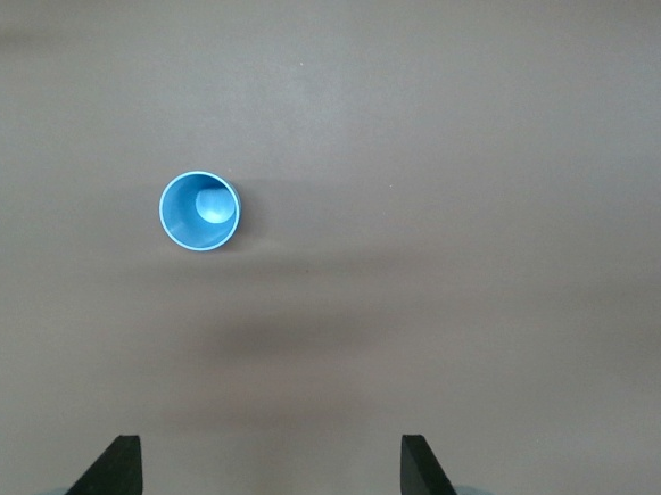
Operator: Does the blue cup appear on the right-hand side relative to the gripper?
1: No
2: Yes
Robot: 1
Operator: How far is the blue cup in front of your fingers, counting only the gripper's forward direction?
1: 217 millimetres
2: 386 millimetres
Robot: 2
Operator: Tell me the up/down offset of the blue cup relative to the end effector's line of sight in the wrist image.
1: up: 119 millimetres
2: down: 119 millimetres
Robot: 1
